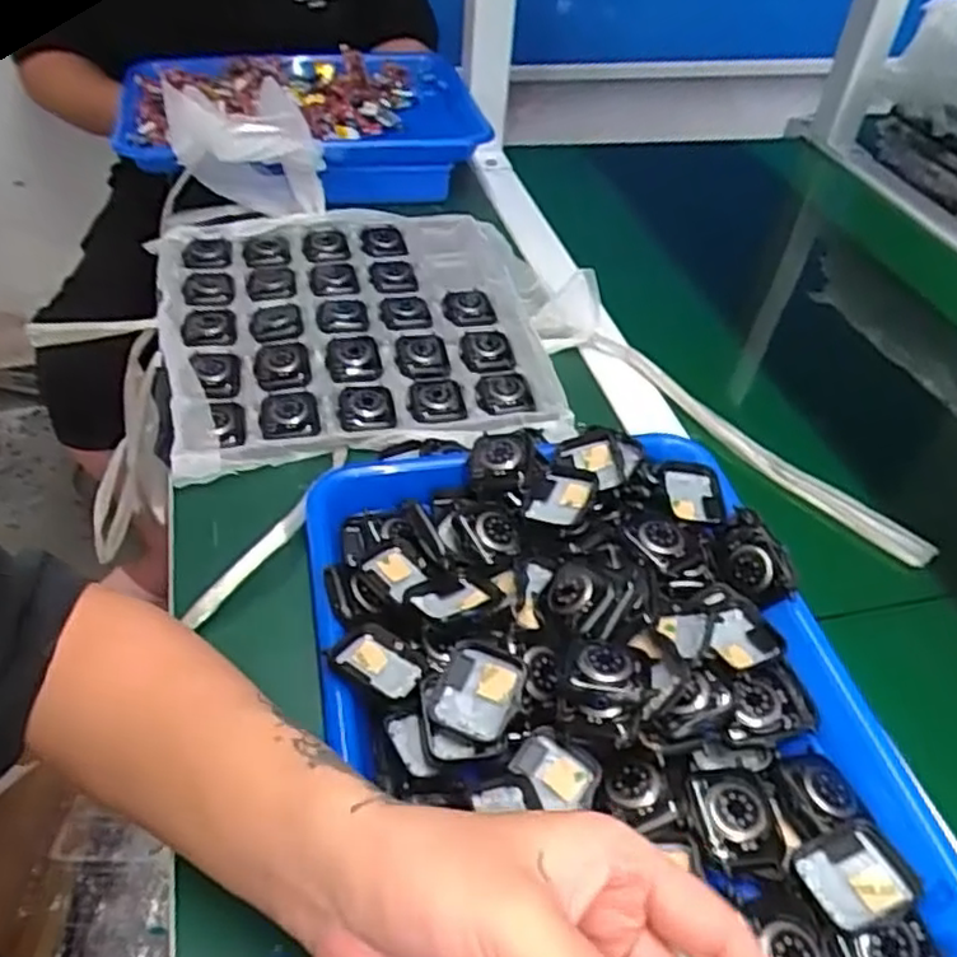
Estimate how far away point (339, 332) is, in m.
0.63
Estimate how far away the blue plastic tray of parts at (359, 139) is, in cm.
86.5
